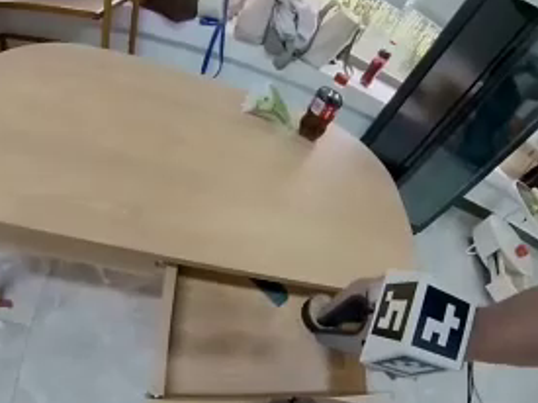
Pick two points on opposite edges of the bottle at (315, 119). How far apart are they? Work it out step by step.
Physical size ~ 12.4 cm
Edge pixels: (305, 138), (334, 88)
Size in the image = sqrt((334 - 305)**2 + (138 - 88)**2) = 58 px
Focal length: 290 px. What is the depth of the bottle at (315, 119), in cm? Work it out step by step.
Distance from the camera = focal length * physical size / size in the image = 290 * 12.4 / 58 = 62.0 cm
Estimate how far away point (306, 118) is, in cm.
62.6
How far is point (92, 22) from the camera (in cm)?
90.1
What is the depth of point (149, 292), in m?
0.780
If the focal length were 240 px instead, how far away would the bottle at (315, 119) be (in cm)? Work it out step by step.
Distance from the camera = focal length * physical size / size in the image = 240 * 12.4 / 58 = 51.3 cm
